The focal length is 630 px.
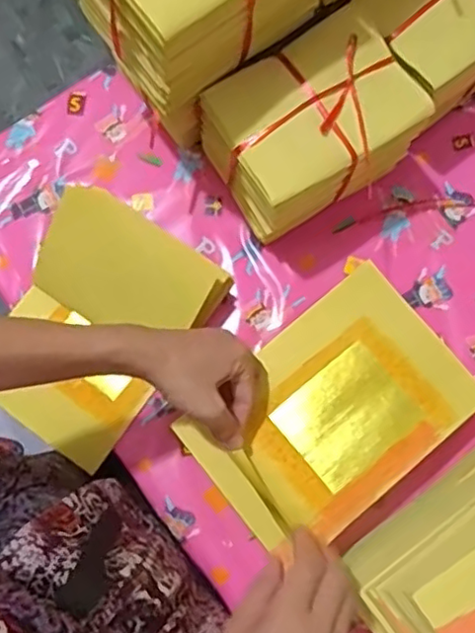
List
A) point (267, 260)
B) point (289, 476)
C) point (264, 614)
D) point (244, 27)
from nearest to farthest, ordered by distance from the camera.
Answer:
point (264, 614) < point (244, 27) < point (289, 476) < point (267, 260)

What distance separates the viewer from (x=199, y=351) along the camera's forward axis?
1.530 feet

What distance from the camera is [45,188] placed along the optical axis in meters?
0.652

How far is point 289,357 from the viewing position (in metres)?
0.556

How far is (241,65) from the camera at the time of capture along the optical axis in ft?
1.776

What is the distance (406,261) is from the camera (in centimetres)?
63.8

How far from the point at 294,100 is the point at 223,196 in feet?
0.473

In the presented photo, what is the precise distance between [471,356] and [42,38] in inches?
51.69

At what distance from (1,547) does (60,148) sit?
0.408 m

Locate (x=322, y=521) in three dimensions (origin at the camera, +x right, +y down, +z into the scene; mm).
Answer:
(71, 172, 522)

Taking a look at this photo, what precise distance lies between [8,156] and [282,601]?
0.511 m

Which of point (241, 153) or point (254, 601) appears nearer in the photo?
point (254, 601)

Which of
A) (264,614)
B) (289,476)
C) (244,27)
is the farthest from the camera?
(289,476)

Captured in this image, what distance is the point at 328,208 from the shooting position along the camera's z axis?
2.107 ft

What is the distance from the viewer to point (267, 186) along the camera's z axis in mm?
518

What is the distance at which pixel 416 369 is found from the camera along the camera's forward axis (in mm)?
550

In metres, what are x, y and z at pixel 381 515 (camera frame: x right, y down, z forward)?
(0.138, 0.191, 0.594)

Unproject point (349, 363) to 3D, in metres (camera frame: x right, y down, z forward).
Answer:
(0.099, 0.042, 0.553)

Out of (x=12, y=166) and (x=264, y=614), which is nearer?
(x=264, y=614)

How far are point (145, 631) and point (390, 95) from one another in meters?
0.453

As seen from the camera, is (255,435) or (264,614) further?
(255,435)

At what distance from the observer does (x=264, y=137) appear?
528 millimetres

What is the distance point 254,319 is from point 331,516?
0.205 m
